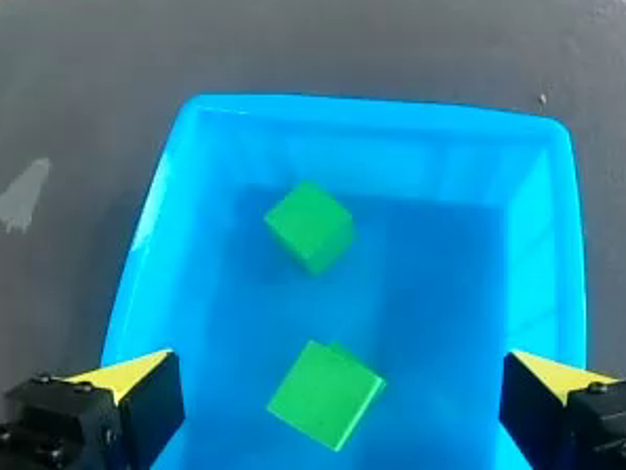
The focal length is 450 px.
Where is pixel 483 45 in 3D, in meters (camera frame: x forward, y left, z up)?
(0.266, -0.114, 0.128)

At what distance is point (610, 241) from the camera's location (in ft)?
0.670

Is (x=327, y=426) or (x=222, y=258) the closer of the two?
(x=327, y=426)

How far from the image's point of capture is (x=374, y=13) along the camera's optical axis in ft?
0.956

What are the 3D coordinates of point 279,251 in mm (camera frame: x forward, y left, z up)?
(229, 17, -9)

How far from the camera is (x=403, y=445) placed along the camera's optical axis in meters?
0.184

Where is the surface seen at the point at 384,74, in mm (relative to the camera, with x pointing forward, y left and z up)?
(268, -44, 102)

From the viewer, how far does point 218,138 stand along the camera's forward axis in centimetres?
20.6

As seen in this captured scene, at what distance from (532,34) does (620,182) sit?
0.126 metres

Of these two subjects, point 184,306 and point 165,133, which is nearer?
point 184,306

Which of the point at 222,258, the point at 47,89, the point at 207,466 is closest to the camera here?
the point at 207,466

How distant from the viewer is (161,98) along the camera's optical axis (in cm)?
29.3

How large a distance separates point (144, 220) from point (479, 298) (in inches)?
6.11

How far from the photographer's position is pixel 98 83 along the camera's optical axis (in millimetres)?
313

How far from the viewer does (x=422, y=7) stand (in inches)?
11.33

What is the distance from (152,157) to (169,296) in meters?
0.119

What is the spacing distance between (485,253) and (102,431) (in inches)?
7.40

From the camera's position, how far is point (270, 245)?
0.231 metres

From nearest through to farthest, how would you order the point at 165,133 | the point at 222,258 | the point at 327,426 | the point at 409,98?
the point at 327,426 < the point at 222,258 < the point at 409,98 < the point at 165,133

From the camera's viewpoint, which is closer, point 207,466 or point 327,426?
point 327,426

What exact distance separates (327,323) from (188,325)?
0.223 ft

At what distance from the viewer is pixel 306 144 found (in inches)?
7.81

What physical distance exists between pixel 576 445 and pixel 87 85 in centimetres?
37.6
